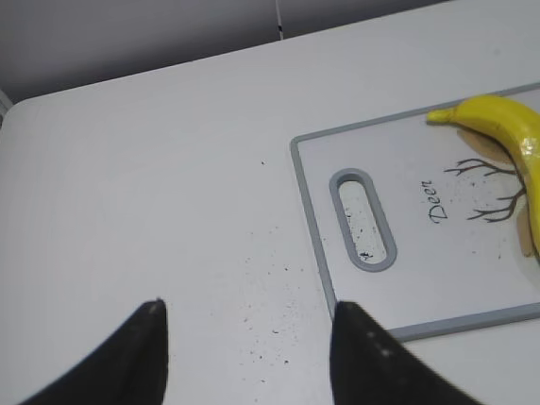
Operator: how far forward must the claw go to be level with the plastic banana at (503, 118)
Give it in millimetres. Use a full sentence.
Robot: The approach depth from the fingertips to the plastic banana at (503, 118) is about 314 millimetres.
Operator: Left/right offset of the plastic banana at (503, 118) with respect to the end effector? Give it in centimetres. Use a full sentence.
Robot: To line the gripper up with the plastic banana at (503, 118), it needs to move 23 centimetres to the right.
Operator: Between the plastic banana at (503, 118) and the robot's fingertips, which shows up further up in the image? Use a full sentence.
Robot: In the image, the plastic banana at (503, 118) appears further up.
